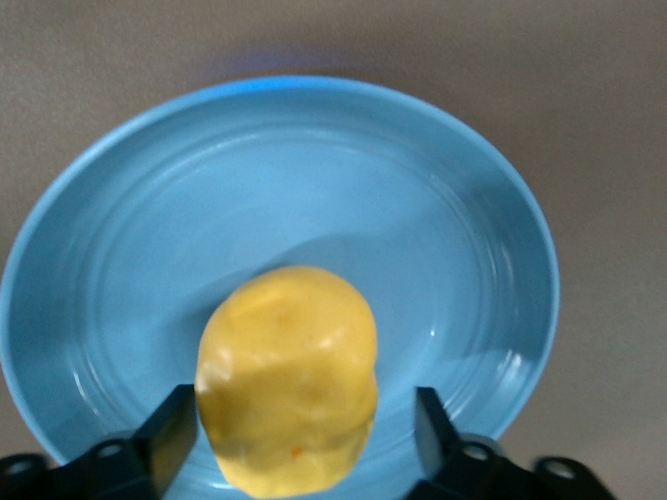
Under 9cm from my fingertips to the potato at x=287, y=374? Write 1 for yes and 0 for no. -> 1
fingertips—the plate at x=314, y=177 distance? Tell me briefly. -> The gap from the gripper tips to the plate at x=314, y=177 is around 8.9cm.
